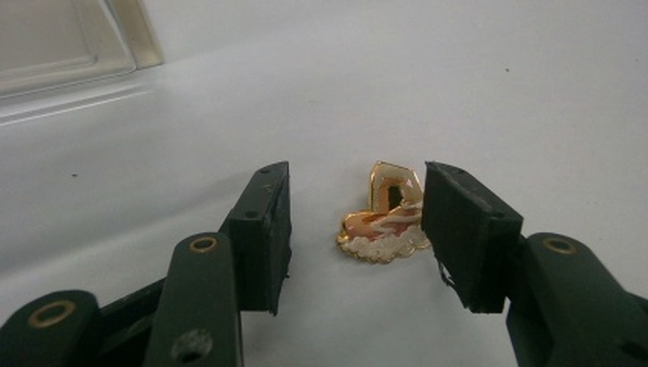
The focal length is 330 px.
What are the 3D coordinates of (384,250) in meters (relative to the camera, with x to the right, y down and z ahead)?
(0.019, 0.021, 0.105)

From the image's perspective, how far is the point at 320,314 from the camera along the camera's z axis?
0.313ft

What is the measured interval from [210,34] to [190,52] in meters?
0.014

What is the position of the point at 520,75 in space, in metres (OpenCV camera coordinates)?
(0.095, -0.053, 0.160)

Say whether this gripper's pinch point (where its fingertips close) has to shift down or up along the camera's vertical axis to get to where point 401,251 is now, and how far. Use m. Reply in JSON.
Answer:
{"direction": "down", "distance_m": 0.020}

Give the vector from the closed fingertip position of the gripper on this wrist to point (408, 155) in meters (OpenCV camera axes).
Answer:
(0.023, -0.013, 0.016)

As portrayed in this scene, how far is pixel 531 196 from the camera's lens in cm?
12.6

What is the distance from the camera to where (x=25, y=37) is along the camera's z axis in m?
0.128

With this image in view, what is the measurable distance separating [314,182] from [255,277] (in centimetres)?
5.4

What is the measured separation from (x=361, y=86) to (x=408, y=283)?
83 mm

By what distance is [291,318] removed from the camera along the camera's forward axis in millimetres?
94

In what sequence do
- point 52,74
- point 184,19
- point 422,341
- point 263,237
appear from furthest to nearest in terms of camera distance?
point 184,19 > point 52,74 > point 422,341 > point 263,237

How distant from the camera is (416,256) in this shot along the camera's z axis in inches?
4.24

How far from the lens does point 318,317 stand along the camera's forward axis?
9.5cm

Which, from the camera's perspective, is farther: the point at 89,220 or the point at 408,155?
the point at 408,155

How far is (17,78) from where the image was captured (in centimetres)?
11.9

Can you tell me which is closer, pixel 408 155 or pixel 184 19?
pixel 408 155

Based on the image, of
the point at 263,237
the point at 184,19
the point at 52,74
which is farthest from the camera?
the point at 184,19

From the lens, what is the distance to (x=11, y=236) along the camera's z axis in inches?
3.76

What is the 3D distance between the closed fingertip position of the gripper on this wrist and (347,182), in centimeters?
0.7

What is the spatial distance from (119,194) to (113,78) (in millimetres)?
52

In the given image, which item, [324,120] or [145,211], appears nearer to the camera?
[145,211]

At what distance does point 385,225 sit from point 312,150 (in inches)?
1.53

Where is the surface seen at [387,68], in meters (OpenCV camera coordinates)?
(0.029, -0.052, 0.150)

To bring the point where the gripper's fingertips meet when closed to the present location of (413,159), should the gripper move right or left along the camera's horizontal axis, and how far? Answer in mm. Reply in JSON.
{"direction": "right", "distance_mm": 24}

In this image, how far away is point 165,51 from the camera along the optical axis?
0.453ft

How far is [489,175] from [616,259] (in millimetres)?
51
